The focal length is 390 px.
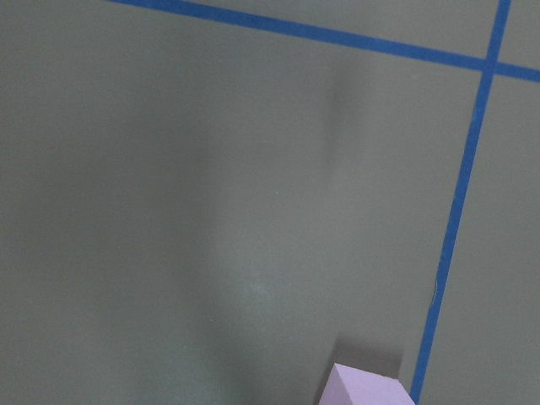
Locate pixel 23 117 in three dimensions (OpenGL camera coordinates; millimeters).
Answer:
(-182, 61, -285)

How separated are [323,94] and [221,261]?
0.155 m

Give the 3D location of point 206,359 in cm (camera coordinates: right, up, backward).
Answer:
(-5.3, -13.3, -32.5)

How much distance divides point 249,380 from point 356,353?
95 mm

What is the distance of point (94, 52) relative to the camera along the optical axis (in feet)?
0.929

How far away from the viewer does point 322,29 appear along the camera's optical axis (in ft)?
0.969

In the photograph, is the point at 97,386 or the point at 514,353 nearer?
the point at 97,386

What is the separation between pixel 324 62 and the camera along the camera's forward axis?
29.9 cm

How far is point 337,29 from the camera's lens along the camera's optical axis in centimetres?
29.6

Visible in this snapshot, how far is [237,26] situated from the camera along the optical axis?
0.950 feet

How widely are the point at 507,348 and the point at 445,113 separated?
21.9 cm

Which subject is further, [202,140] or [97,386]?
[97,386]

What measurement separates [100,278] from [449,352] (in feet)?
0.997

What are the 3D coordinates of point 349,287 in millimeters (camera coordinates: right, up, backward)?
(67, -73, -328)

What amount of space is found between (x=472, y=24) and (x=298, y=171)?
0.179 metres

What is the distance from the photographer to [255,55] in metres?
0.294

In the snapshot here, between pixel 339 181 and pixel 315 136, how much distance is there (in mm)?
41

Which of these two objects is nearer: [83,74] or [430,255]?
[83,74]

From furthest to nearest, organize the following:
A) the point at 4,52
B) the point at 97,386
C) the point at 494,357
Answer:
the point at 494,357, the point at 97,386, the point at 4,52

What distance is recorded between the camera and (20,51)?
10.97 inches

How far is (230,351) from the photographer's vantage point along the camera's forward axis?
32.6 cm

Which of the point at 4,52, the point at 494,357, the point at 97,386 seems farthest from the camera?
the point at 494,357

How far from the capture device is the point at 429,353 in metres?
0.342
